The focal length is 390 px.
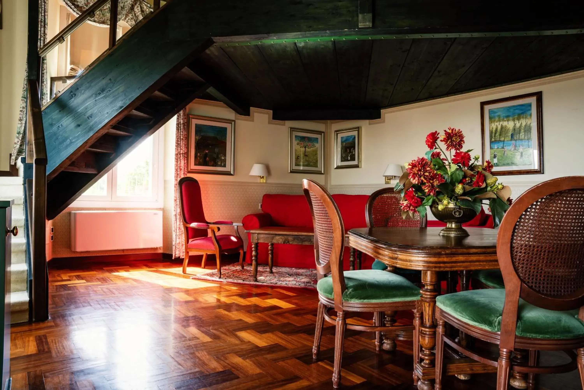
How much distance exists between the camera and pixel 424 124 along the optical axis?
5.82m

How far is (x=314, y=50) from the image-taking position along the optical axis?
405 cm

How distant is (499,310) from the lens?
1437 millimetres

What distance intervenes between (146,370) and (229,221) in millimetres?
3631

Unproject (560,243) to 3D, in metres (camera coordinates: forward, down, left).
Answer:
(1.31, 0.16, -0.89)

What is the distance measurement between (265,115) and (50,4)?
10.4ft

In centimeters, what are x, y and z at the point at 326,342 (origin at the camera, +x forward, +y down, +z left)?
(248, 93, -22)

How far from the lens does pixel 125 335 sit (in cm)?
255

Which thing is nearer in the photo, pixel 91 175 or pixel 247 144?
pixel 91 175

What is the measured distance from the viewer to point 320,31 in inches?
130

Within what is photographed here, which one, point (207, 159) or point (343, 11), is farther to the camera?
point (207, 159)

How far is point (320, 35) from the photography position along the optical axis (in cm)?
335

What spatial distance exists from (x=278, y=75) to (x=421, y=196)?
3.30m

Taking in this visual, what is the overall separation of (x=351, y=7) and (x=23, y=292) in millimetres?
3411

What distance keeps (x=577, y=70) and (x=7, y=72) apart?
6.70 m

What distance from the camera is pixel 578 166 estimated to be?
14.6 ft

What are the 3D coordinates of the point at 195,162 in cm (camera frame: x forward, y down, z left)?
(579, -48, 142)

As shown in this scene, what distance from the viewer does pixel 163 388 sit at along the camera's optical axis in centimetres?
182

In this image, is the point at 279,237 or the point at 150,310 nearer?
the point at 150,310

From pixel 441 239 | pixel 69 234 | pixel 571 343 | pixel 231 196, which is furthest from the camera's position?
pixel 231 196

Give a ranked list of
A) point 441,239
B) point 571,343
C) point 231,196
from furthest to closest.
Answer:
point 231,196 → point 441,239 → point 571,343

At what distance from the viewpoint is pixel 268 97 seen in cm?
582

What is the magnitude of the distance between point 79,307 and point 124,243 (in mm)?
2300
